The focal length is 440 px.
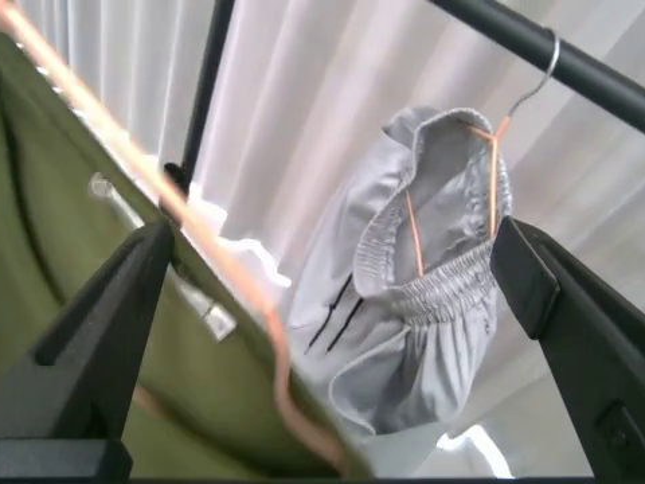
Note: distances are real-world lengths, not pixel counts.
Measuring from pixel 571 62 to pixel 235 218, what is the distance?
4.201 ft

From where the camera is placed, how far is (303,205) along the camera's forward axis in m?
1.36

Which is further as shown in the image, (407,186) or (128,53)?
(128,53)

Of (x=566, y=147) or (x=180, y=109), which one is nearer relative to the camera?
(x=566, y=147)

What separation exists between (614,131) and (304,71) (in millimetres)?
722

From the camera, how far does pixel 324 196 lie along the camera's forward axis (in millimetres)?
1293

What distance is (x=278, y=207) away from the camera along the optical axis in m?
1.42

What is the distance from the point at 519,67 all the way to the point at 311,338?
2.267ft

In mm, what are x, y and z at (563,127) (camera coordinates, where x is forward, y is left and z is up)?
(882, -483, 231)

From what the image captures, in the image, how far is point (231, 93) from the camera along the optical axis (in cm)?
130.6

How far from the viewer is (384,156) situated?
50.3cm

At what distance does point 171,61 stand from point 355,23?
2.181ft

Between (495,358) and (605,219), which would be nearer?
(605,219)

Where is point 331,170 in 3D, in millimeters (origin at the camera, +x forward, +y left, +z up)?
(1241, -22, 206)

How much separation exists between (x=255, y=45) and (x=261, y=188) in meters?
0.44

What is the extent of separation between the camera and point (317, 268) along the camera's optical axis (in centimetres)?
62.9

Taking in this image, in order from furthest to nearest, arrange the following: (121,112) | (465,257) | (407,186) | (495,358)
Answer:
(121,112)
(495,358)
(407,186)
(465,257)

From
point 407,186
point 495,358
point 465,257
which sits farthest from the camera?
point 495,358

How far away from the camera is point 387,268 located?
0.49 metres

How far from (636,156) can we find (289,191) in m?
0.88

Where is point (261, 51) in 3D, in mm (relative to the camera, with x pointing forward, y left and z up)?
(1185, 172, 528)

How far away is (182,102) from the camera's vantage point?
4.651ft

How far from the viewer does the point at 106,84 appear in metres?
1.56
